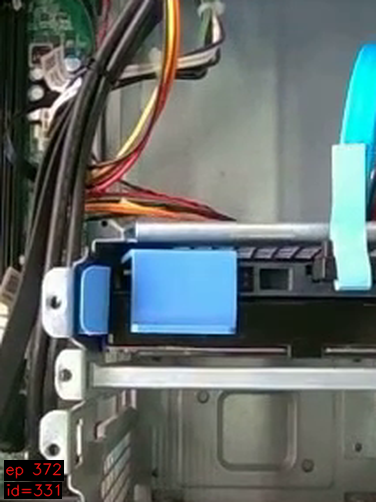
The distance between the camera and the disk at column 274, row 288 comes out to 179mm.
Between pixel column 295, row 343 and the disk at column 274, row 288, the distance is 15mm.
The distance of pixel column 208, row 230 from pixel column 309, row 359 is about 42mm.
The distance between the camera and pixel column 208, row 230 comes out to 186mm.
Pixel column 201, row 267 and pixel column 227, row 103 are 189mm apart.
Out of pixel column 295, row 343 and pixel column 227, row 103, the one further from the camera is pixel column 227, row 103.
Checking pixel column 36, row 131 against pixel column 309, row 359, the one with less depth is pixel column 309, row 359.
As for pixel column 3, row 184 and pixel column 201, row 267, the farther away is pixel column 3, row 184.
